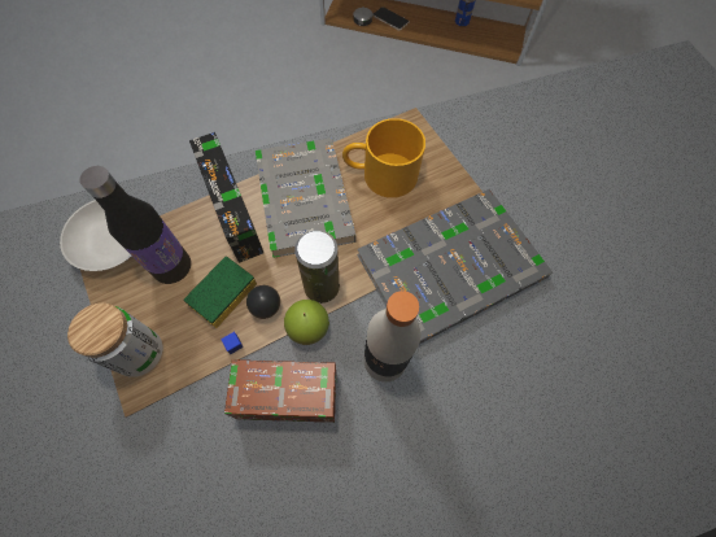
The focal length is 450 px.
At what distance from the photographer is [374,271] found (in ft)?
2.17

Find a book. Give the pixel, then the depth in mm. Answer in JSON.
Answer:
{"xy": [302, 195], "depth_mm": 707}

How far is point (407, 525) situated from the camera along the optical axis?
1.815ft

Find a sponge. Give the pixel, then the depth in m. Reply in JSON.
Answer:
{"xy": [221, 292], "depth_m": 0.634}

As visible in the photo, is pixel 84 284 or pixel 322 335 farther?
pixel 84 284

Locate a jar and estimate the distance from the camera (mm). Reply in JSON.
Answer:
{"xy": [114, 340], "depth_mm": 509}

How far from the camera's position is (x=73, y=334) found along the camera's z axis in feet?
1.68

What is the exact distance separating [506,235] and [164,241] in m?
0.49

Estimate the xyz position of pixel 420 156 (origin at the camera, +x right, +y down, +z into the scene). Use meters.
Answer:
(0.094, -0.168, 0.667)

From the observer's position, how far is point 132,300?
65.8 centimetres

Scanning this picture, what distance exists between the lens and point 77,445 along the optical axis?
58.0 cm

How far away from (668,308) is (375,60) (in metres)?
1.59

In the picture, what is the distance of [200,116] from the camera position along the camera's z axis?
1.75 m

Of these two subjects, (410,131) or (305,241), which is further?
(410,131)

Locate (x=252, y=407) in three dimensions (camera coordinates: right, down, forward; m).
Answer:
(-0.126, 0.166, 0.537)

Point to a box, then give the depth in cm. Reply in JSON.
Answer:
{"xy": [226, 197], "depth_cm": 63.5}

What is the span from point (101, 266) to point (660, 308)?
0.83 meters

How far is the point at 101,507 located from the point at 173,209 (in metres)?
0.42

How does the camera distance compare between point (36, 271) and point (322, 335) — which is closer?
point (322, 335)

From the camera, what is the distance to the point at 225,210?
626 millimetres

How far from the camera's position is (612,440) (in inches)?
23.51
